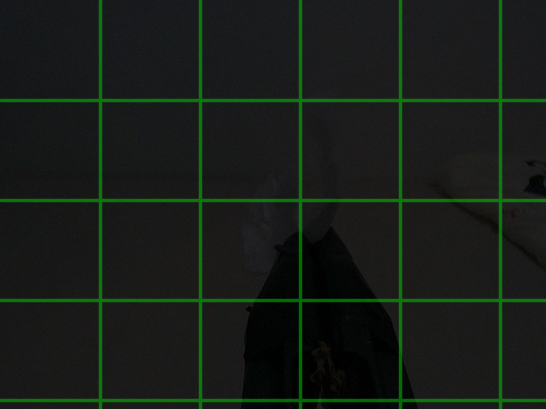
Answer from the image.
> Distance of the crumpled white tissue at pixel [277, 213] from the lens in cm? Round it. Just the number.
12
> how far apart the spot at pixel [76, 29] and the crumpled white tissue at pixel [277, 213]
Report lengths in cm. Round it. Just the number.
93
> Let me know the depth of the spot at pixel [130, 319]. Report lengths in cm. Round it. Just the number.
45
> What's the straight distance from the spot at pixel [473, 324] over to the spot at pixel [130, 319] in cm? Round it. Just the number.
44
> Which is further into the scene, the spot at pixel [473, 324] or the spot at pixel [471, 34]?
spot at pixel [471, 34]
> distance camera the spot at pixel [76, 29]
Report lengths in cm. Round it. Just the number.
81
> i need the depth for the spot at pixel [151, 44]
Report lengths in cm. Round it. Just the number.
81
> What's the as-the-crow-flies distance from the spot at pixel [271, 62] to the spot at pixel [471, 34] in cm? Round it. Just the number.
47
